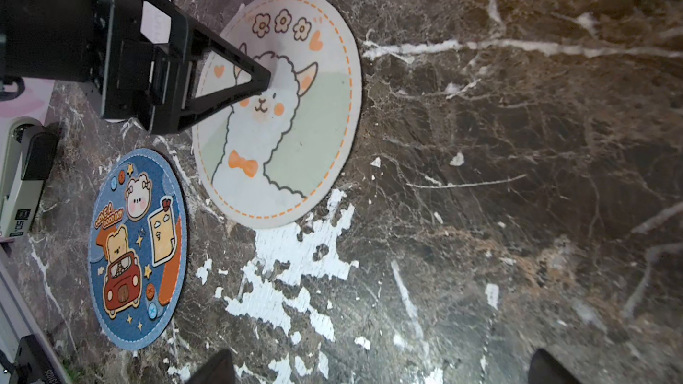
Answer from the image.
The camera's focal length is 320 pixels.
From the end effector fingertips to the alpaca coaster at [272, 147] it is 0.184 m.
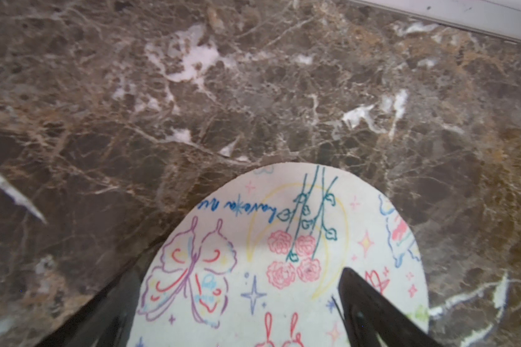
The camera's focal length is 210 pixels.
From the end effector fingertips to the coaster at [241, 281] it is 0.008 m.
